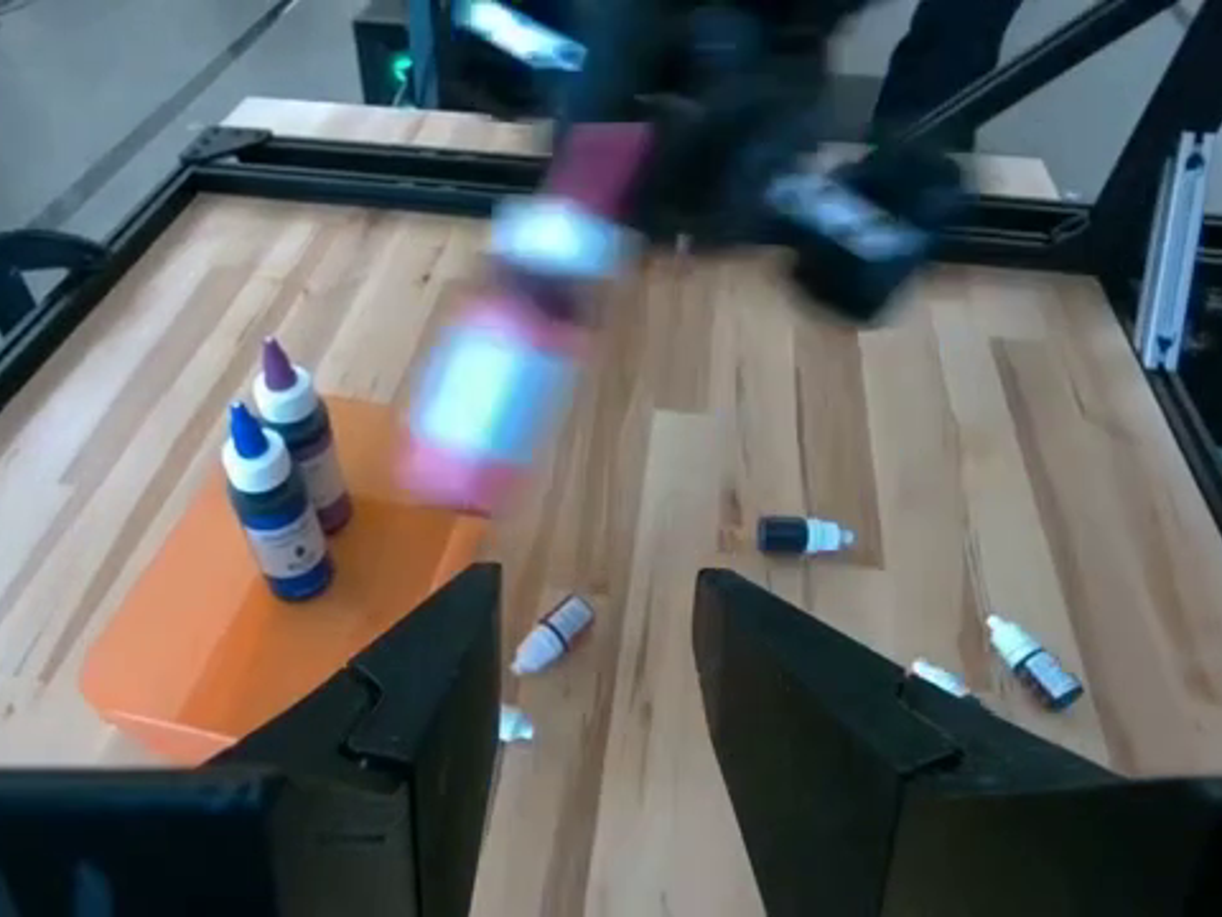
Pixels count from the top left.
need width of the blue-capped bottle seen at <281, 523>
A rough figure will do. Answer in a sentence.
My estimate is 0.03 metres.
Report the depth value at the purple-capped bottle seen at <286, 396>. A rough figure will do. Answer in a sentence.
It's roughly 0.39 metres from the lens.
